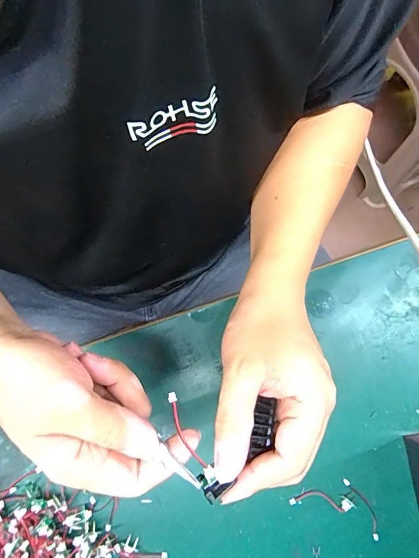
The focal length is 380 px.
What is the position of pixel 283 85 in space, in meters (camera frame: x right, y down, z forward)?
(0.048, -0.127, 0.248)

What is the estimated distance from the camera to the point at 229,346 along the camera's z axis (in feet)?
0.852

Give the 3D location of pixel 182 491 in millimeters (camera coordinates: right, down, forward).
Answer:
(-25, 197, 360)

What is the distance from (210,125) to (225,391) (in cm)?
16.6

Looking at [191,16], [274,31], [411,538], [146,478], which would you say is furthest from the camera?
[411,538]

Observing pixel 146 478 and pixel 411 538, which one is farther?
pixel 411 538

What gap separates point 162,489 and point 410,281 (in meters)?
0.314

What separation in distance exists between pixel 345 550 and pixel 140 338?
26.3 cm

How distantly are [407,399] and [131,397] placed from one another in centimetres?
26.6

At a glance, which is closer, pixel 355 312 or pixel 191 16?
pixel 191 16

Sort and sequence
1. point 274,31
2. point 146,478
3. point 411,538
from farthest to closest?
1. point 411,538
2. point 146,478
3. point 274,31

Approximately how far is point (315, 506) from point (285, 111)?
33.6 centimetres

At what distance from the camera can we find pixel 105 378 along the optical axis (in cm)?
24.5

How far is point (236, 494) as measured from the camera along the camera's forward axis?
0.753 ft

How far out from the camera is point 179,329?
1.267 feet

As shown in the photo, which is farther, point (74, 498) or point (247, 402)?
point (74, 498)

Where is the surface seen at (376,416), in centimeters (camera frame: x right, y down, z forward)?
(15.6, 12.9, 36.0)

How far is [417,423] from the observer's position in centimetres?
35.8

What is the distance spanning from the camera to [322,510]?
34.5 centimetres

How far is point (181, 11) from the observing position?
17.5 centimetres

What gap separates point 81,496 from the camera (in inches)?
14.07

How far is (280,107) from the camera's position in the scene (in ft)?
0.879

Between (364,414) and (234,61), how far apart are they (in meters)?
0.319
